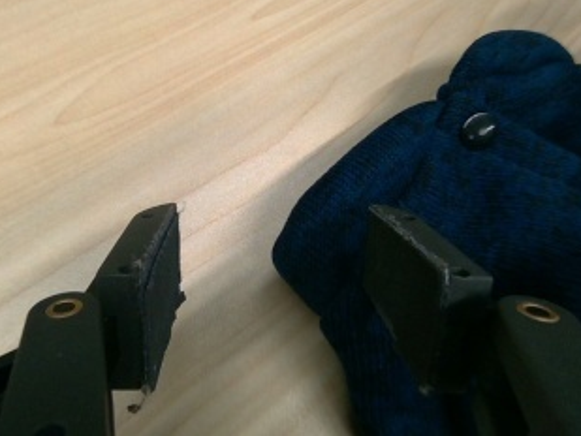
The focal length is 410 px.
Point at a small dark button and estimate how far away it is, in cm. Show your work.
Position in the image: (480, 126)
Edge pixels: (465, 142), (492, 115)
Apparent size = sqrt((492 - 465)^2 + (142 - 115)^2) = 38 px
Actual size ≈ 1.3 cm
Depth = focal length * actual size / apparent size = 410 * 1.3 / 38 = 14.0 cm
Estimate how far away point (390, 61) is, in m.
0.188
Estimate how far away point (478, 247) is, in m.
0.120
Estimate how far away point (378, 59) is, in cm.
18.8
